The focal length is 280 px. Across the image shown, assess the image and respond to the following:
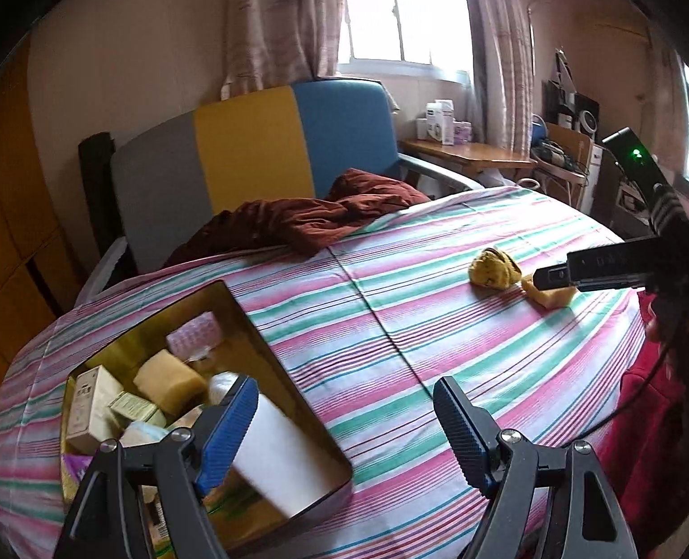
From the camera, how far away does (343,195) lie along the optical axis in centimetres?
75.5

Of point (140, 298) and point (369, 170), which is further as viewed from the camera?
point (369, 170)

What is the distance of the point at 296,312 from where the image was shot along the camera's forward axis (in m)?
0.333

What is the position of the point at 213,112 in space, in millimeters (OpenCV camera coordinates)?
(-464, -613, 774)

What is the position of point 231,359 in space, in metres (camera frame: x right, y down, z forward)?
(-0.127, 0.087, 0.280)

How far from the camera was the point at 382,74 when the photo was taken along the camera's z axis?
112.2 centimetres

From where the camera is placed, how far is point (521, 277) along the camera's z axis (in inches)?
13.28

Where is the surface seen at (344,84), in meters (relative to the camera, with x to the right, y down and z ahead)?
(-0.001, -0.772, 0.885)

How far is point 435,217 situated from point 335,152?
0.588m

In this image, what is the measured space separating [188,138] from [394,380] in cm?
100.4

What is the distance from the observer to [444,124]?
1.117m

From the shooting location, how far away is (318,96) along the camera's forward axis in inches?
34.27

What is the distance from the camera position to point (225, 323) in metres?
0.325

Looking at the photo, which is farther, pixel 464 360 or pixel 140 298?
pixel 140 298

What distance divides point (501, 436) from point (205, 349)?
283mm

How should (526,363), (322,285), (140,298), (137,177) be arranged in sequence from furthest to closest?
(137,177) → (140,298) → (322,285) → (526,363)

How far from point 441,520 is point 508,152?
161.8 cm

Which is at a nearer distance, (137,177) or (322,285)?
(322,285)

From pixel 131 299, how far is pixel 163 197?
57.3cm

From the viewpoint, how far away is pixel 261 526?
0.139 meters

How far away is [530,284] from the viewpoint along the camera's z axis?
12.27 inches

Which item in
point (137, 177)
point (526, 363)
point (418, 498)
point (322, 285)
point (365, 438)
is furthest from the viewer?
point (137, 177)

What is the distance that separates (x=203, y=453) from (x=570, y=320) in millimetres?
406
